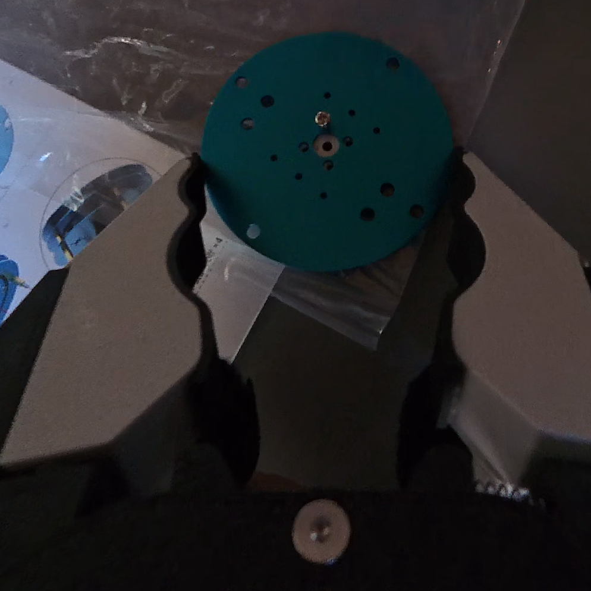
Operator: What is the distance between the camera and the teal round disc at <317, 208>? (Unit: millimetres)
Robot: 143 millimetres
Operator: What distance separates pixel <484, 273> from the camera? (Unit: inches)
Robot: 3.4 inches
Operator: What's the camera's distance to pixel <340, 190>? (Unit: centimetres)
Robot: 14.3 centimetres
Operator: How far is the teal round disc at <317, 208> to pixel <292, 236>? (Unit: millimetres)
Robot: 11 millimetres
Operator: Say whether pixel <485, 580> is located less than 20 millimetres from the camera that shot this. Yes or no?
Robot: No
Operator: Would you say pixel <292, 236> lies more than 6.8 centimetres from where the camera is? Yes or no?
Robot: Yes
